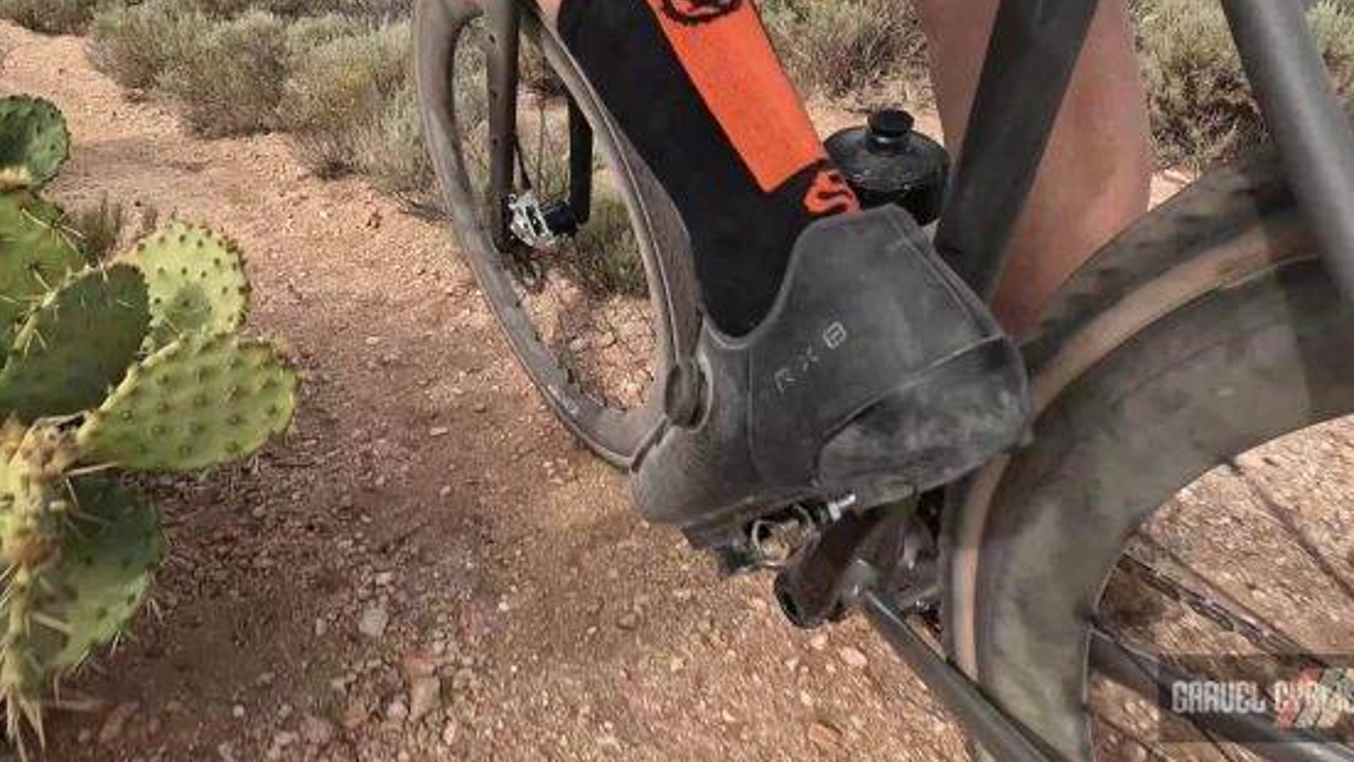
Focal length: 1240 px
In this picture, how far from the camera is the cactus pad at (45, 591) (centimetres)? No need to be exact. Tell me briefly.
72 cm.
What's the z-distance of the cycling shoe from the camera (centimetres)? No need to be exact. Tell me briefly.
62 cm, roughly.
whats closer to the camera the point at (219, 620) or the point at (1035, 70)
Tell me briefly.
It looks like the point at (1035, 70) is nearer.
